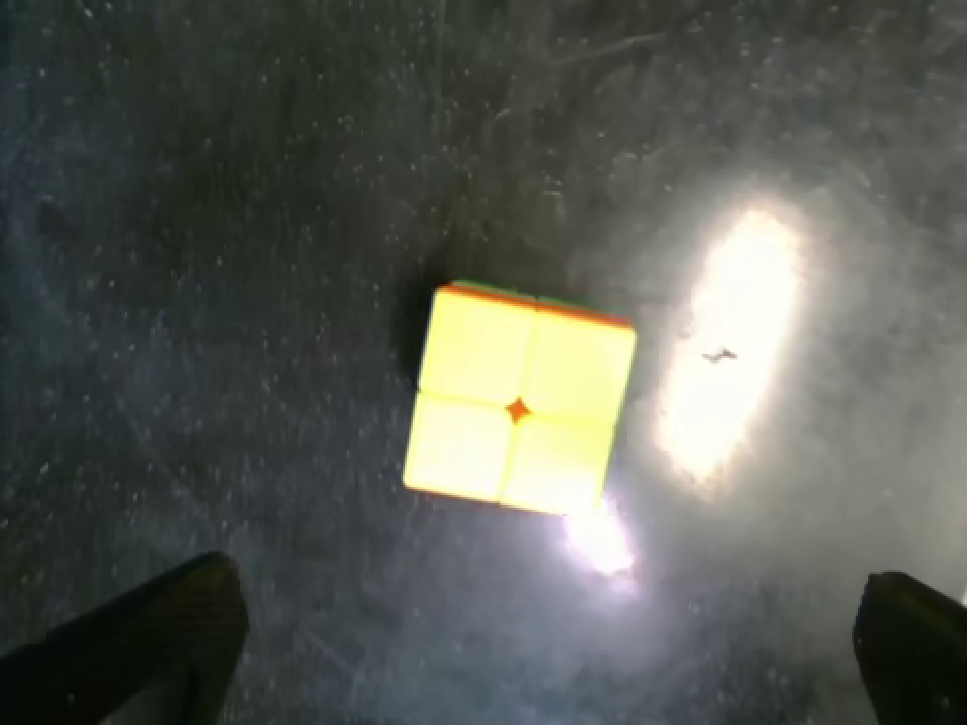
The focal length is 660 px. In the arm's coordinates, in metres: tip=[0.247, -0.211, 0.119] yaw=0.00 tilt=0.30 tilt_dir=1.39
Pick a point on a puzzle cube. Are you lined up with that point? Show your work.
Puzzle cube: pixel (524, 395)
Spot straight below the gripper: (548, 429)
Error right in the picture ≈ -0.006 m
Error up in the picture ≈ 0.009 m
Picture right, in the arm's axes = (cos(yaw), sin(yaw)) = (cos(0.00), sin(0.00)) = (1.000, 0.000)
Picture up, in the arm's axes = (-sin(yaw), cos(yaw)) = (0.000, 1.000)
Move = error right × picture right + error up × picture up = -0.006 × (1.000, 0.000) + 0.009 × (0.000, 1.000) = (-0.006, 0.009) m
Goal = tip + move = (0.247, -0.211) + (-0.006, 0.009) = (0.241, -0.202) m
Length of the move = √((-0.006)² + 0.009²) = 0.011 m
Lined up (within 0.02 m)? 0.011 < 0.02, so yes
